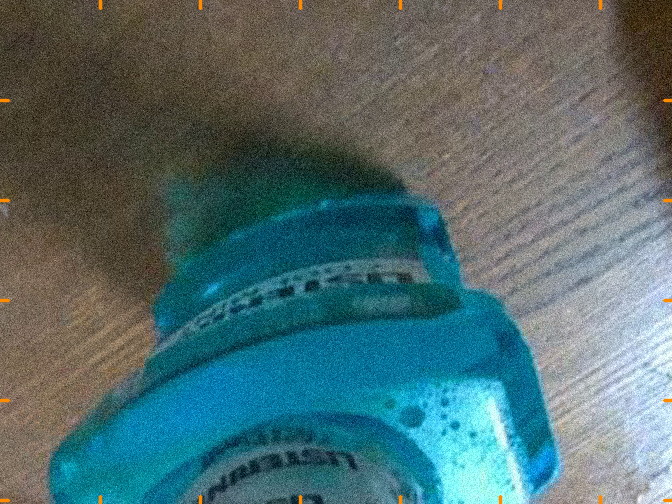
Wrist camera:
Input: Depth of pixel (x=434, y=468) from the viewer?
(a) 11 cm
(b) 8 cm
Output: a
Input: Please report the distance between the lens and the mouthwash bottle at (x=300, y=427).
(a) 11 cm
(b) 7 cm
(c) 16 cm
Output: a
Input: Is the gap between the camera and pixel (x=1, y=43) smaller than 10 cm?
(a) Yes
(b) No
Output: b
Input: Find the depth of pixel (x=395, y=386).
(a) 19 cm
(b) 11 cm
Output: b
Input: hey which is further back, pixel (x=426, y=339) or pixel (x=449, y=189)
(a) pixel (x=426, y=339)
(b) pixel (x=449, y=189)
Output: b
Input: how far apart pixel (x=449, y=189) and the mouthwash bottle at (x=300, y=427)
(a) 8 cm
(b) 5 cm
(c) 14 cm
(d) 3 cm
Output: c
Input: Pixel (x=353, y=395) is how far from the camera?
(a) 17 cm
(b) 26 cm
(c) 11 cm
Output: c
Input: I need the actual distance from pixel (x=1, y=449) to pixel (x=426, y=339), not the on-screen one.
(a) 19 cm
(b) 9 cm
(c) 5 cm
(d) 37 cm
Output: a
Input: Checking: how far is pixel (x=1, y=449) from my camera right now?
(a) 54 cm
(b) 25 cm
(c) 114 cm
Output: b
